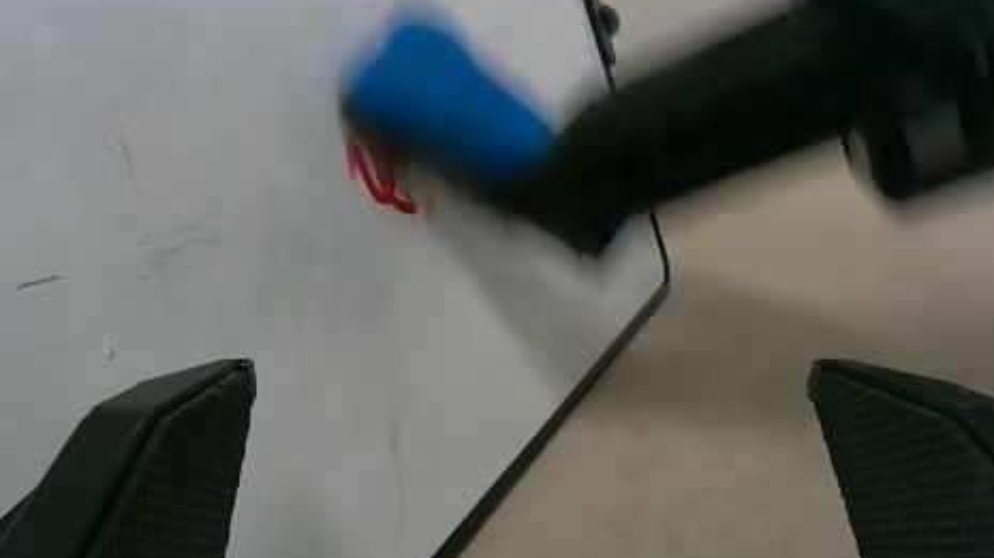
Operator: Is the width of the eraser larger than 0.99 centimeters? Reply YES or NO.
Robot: YES
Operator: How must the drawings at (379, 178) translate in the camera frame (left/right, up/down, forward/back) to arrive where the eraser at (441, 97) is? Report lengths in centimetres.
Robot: 1.3 to the right, 1.5 up and 1.0 back
